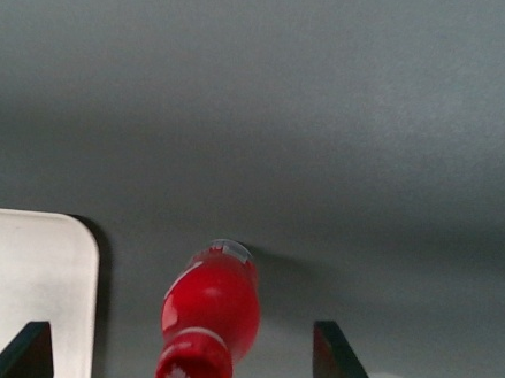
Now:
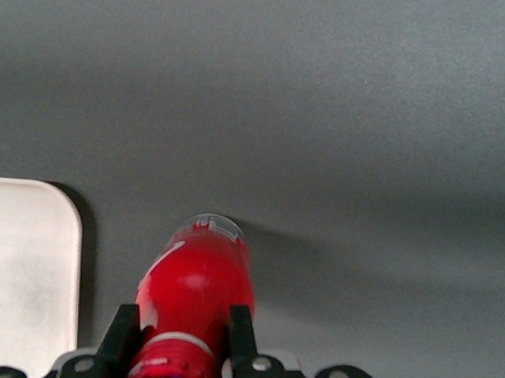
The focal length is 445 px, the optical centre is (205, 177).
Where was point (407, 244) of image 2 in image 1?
[384, 272]
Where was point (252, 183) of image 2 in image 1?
[248, 217]
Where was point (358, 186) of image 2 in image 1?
[340, 221]
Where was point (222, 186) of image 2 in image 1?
[222, 220]
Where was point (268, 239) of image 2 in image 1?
[262, 267]
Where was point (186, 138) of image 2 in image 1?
[191, 178]
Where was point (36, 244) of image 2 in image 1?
[58, 269]
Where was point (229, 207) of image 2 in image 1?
[228, 238]
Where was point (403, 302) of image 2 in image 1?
[381, 324]
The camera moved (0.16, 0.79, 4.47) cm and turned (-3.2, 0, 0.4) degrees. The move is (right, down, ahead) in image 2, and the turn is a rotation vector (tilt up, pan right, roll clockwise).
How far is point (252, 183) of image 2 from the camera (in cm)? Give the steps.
Match in image 1: (248, 217)
Lens distortion: small
Corrected for the turn = (248, 217) rotated by (3.2, 0, -0.4) degrees = (248, 192)
Parallax in y = 192 - 183 = 9 px, too small to triangulate
Depth: about 29.5 cm
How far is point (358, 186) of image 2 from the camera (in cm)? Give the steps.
Match in image 1: (340, 221)
Lens distortion: small
Corrected for the turn = (340, 221) rotated by (3.2, 0, -0.4) degrees = (340, 195)
Parallax in x = 340 - 358 = -18 px
Pixels from centre = 340 - 205 = 135 px
Depth = (focal length * move right - pixels from centre * move ahead) / parallax = (445 * 0.16 - 135 * 4.47) / (-18) = (71.2 - 603.45) / (-18) = -532.25 / (-18) = 29.6 cm
